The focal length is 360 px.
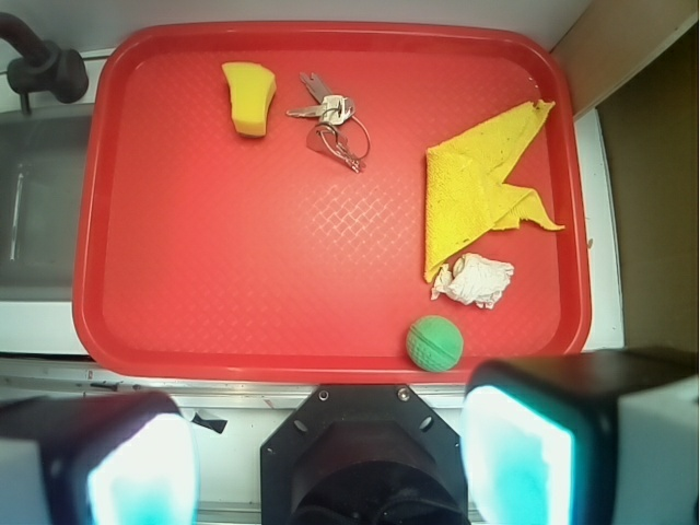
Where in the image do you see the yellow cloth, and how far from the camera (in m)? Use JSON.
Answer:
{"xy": [476, 186], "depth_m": 0.265}

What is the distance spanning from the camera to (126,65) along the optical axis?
0.981 ft

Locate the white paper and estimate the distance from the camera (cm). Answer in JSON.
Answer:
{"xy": [474, 280], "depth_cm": 26.1}

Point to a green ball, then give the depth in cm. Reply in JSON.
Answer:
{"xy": [434, 342], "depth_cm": 24.4}

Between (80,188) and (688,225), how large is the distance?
0.48m

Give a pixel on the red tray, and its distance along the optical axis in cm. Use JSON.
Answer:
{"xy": [219, 273], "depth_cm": 28.7}

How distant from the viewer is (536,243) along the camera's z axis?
0.949 feet

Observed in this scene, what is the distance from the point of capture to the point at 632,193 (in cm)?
28.2

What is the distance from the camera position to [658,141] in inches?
9.97

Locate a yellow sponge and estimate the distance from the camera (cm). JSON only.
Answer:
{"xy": [252, 96], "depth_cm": 27.2}

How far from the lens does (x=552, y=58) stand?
29.5 centimetres

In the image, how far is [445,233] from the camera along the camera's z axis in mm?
270

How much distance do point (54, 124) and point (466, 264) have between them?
37.2 cm

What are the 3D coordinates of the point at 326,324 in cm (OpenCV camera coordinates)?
(-0.5, 4.4, 28.3)

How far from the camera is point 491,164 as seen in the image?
28.3cm

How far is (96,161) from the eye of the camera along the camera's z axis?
0.941 feet

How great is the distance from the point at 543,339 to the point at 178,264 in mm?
299

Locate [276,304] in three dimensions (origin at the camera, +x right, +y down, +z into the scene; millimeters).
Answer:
(-44, 29, 285)

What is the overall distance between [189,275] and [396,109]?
0.22 m
